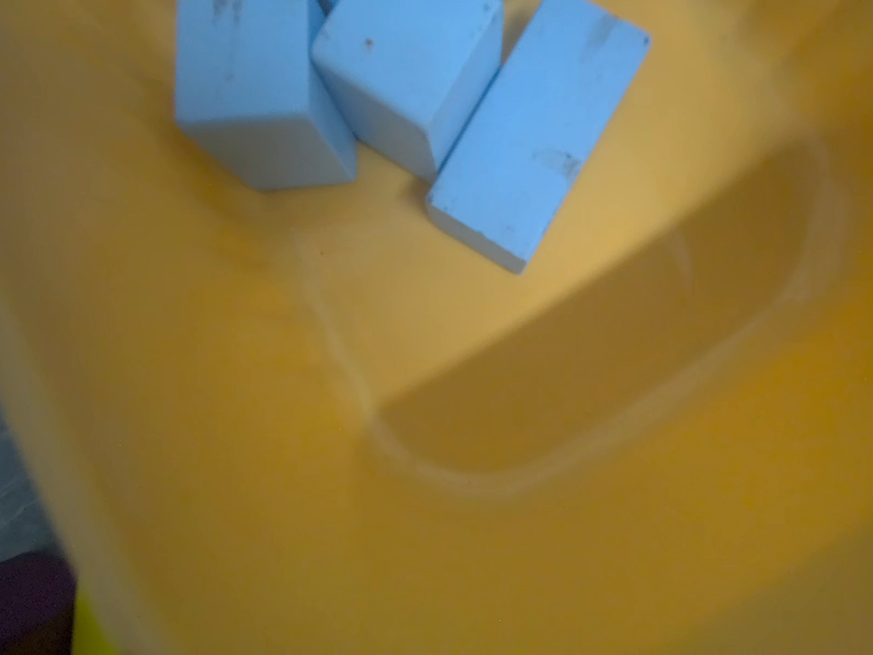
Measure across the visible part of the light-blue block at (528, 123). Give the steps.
Physical size ≈ 2.8 cm
Edges: (484, 98), (588, 157)
Size in pixels = √((588 - 484)² + (157 - 98)²) = 120 px
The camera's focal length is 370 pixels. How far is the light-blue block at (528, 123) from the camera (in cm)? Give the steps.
Distance = focal length × physical size / size in pixels = 370 × 2.8 / 120 = 8.6 cm
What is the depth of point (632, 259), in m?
0.099
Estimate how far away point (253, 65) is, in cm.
7.8
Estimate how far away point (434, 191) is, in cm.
8.8
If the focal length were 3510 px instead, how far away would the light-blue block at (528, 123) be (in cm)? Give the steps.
Distance = focal length × physical size / size in pixels = 3510 × 2.8 / 120 = 81.9 cm
